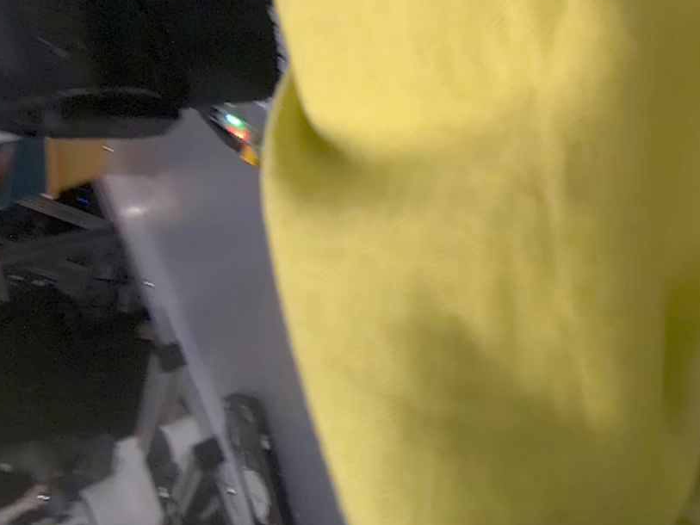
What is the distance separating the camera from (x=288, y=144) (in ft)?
0.242

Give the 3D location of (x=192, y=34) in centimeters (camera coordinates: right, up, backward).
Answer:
(-7.3, 10.6, -30.9)

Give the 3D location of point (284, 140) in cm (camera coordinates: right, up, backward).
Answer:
(-0.7, 1.4, -7.4)

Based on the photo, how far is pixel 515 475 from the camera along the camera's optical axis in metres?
0.063

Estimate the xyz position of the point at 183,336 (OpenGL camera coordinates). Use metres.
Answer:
(-0.186, -0.078, -0.807)

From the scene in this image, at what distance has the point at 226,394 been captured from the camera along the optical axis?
725mm

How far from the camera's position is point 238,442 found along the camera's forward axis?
70.0 cm

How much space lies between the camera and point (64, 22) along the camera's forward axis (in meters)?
0.266

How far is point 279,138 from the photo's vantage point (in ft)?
0.245

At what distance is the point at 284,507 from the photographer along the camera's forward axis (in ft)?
2.094

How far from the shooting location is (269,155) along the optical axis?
0.076m

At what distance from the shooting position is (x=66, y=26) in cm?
26.6
